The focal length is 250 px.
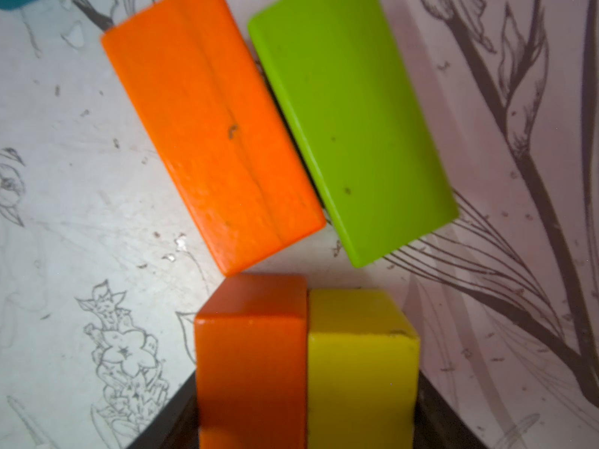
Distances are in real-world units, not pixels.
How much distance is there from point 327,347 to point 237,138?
53 mm

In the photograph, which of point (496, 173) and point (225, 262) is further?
point (496, 173)

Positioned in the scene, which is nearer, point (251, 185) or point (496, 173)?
point (251, 185)

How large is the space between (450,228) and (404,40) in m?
0.063

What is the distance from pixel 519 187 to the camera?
90 mm

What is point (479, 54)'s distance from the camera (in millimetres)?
84

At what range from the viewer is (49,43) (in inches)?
3.33

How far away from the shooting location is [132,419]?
0.105 m

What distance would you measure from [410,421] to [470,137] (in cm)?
8.6

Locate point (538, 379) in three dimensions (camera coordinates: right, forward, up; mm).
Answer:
(97, 101, -59)

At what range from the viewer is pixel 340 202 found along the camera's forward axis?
0.062 metres

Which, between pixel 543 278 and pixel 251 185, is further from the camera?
pixel 543 278

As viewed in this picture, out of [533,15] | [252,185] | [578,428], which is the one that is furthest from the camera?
[578,428]

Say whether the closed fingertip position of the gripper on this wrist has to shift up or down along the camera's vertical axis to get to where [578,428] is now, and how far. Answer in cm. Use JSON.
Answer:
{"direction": "down", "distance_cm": 3.0}

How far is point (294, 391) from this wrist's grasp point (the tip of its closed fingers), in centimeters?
3.1

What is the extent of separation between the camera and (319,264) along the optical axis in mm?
95

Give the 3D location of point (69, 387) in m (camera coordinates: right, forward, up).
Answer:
(-0.091, 0.103, -0.060)

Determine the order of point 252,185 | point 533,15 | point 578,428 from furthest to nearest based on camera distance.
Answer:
point 578,428 > point 533,15 > point 252,185

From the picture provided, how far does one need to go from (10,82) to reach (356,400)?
0.473 ft

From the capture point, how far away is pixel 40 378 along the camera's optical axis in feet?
0.338

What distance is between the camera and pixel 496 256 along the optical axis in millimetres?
94

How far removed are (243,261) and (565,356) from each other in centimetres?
13.2

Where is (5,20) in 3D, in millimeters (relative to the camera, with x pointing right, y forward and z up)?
(-96, 84, 62)

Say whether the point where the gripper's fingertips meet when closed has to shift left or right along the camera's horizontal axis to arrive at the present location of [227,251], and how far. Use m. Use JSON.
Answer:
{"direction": "left", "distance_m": 0.021}

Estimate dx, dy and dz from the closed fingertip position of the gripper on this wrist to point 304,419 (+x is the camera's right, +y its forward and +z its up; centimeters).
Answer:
(-0.1, -2.8, 0.1)

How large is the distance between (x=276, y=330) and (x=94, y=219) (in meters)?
0.079

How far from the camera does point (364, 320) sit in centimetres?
7.2
